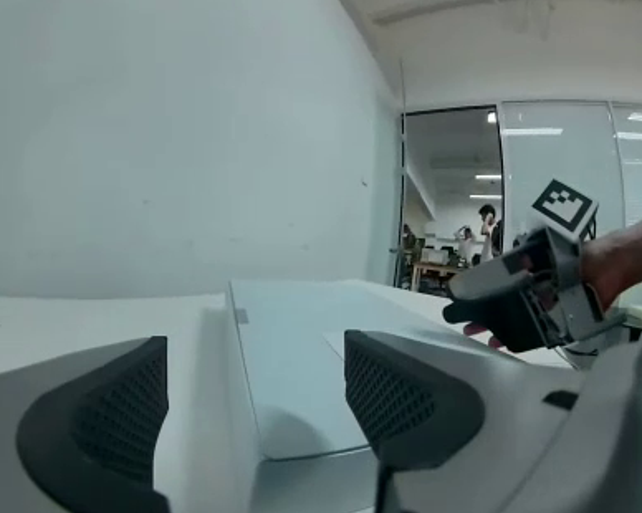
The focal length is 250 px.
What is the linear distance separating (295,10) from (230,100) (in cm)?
60.5

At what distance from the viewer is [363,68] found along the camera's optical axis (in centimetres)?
136.6

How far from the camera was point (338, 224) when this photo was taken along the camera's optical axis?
1.222 m

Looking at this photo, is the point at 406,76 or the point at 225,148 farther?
the point at 406,76

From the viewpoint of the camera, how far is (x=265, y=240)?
77.3 cm

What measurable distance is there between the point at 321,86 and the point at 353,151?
418mm

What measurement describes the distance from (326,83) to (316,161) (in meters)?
0.394

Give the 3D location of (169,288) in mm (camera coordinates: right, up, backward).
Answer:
(-339, -83, -503)

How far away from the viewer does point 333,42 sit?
1001 millimetres

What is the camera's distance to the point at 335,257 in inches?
48.79

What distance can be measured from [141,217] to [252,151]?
1.233 feet

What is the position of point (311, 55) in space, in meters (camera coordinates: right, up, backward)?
(0.001, 0.832, -0.853)

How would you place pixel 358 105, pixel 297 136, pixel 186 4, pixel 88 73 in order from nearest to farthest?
pixel 88 73 < pixel 186 4 < pixel 297 136 < pixel 358 105

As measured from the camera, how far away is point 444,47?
189.8cm

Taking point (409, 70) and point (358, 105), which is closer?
point (358, 105)

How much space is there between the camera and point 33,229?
237 mm

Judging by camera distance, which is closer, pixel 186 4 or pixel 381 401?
pixel 381 401

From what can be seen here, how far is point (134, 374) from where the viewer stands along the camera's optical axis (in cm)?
5.9

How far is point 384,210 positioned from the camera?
6.245 ft

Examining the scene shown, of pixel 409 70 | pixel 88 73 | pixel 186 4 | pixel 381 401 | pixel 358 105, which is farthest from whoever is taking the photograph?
pixel 409 70

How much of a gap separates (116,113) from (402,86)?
2483 mm

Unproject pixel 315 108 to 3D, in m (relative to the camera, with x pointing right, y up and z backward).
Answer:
(-0.002, 0.600, -0.919)

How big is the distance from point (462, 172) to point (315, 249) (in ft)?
14.593
